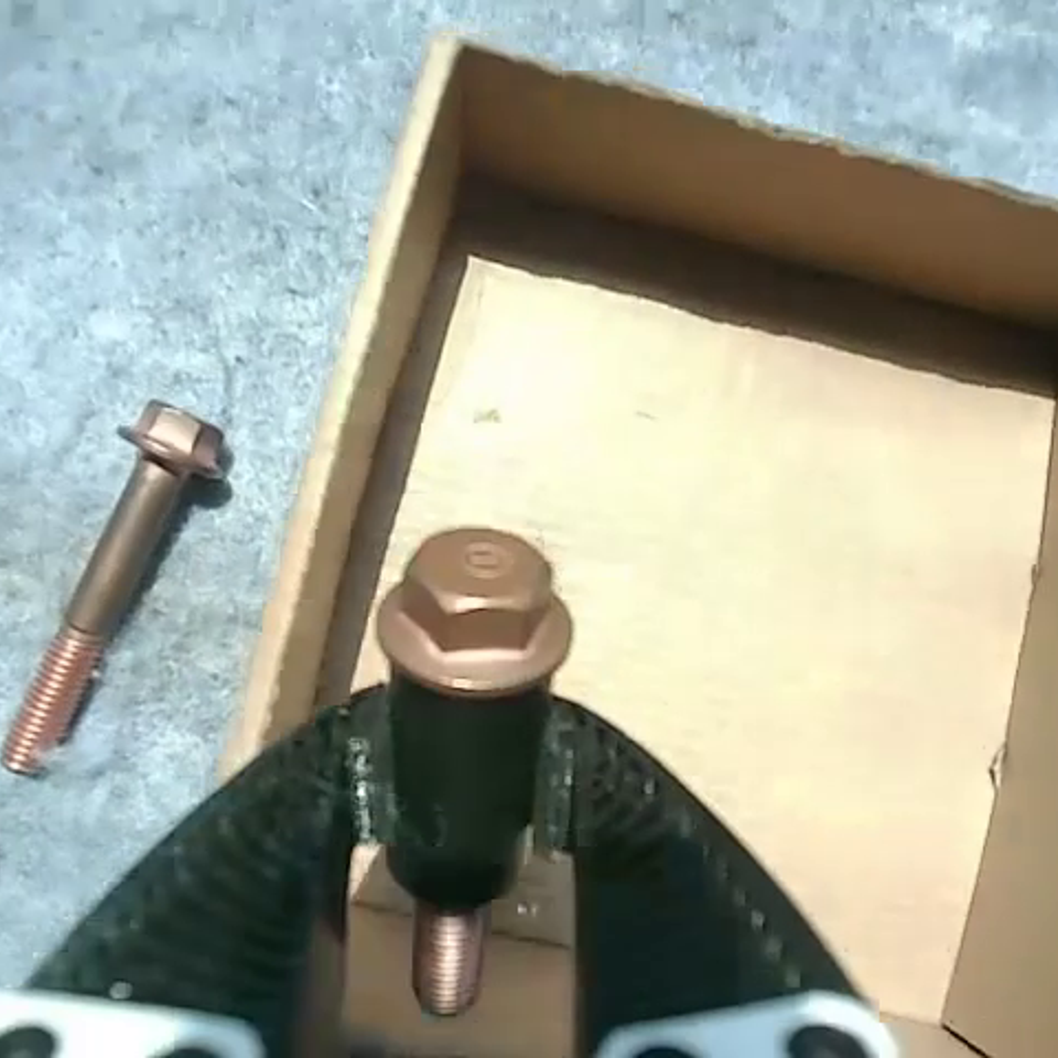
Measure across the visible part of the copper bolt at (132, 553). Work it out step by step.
True span ~ 6.5 cm
Edge pixels: (69, 726), (185, 412)
Apparent span = sqrt((185 - 69)**2 + (726 - 412)**2) = 335 px
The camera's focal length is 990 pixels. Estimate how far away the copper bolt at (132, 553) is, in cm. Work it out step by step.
Depth = focal length * true span / apparent span = 990 * 6.5 / 335 = 19.2 cm
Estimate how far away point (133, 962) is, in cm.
8.0
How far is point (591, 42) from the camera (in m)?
0.219
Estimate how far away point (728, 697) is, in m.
0.206
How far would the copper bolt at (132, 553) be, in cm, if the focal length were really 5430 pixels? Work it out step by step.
Depth = focal length * true span / apparent span = 5430 * 6.5 / 335 = 105.4 cm
